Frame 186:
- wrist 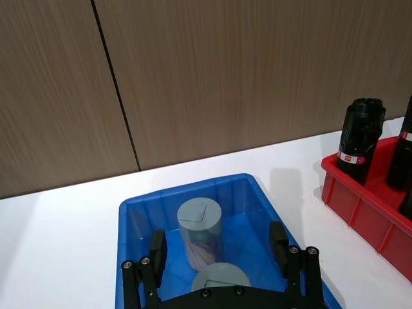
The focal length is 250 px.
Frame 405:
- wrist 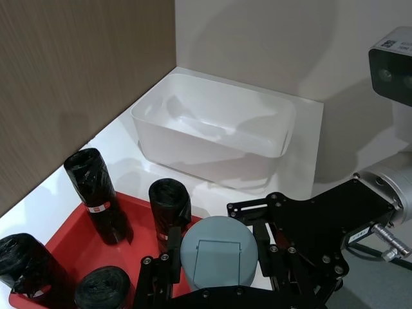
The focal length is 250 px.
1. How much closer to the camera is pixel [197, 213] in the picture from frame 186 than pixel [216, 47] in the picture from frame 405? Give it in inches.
19.7 in
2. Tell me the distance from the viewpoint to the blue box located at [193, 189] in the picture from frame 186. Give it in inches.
12.9 in
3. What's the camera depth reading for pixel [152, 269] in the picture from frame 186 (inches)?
5.9 in
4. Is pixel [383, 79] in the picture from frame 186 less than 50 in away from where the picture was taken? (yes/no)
Yes
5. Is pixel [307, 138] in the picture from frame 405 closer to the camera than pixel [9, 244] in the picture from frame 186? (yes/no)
No
